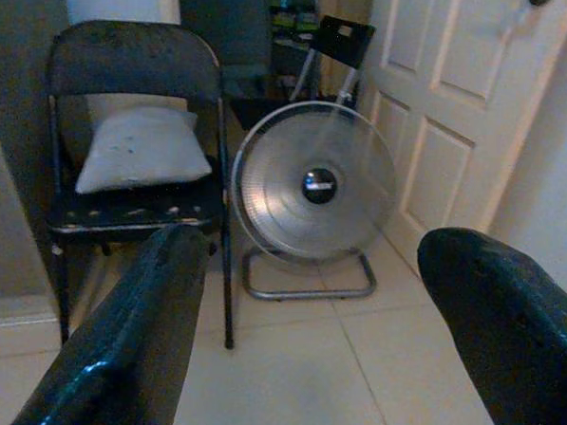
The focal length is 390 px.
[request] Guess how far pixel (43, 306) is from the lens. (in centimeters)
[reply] Approx. 96.4 cm.
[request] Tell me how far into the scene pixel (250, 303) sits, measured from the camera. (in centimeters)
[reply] Approx. 106.5 cm.
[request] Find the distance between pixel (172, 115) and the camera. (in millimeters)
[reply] Approx. 948 mm.
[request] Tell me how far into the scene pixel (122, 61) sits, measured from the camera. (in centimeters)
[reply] Approx. 87.8 cm.
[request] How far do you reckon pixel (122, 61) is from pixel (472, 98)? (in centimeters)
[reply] Approx. 82.0 cm.
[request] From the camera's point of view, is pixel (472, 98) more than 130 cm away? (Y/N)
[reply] N.
